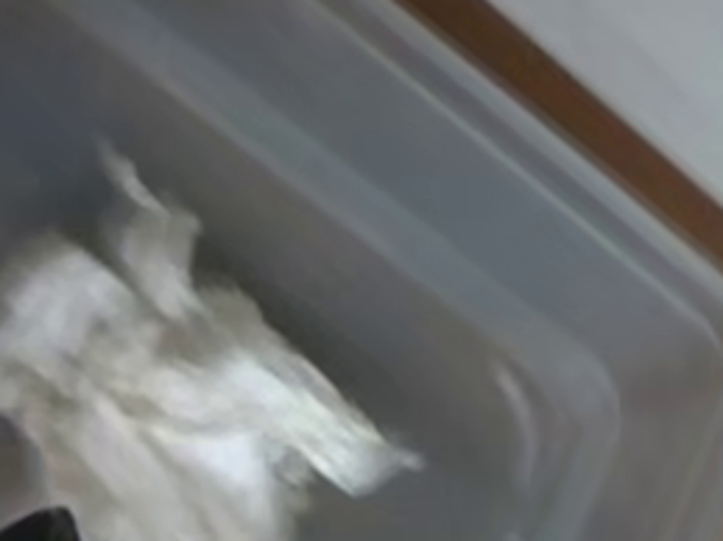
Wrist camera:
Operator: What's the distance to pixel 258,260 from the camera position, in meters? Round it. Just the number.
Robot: 0.32
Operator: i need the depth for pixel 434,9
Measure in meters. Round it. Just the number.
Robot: 0.39
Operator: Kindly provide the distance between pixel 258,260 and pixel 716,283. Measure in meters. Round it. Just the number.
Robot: 0.16
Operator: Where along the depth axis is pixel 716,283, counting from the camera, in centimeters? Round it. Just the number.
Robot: 25
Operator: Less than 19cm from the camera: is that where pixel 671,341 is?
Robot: no
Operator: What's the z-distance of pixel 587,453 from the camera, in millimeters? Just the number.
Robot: 335
